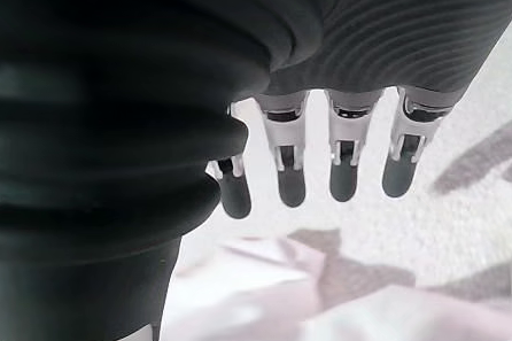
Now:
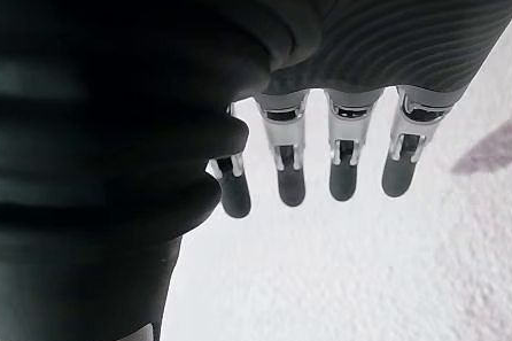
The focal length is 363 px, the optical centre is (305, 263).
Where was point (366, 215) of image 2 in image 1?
out of view
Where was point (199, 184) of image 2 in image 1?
on the gripper
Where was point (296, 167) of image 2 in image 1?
on the gripper
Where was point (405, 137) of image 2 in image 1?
on the gripper
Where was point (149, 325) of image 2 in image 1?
on the gripper
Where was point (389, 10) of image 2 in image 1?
on the gripper
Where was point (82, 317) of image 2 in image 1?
on the gripper
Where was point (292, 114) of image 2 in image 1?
on the gripper
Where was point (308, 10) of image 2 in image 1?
on the gripper
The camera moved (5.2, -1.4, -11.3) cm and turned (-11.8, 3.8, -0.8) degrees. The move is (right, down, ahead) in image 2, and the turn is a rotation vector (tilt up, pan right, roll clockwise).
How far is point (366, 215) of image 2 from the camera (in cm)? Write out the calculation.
In image 1: out of view, so can't triangulate
Estimated depth ≈ 27.0 cm
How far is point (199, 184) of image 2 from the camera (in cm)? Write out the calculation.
In image 1: it moves with the camera, so can't triangulate
Estimated depth ≈ 6.1 cm
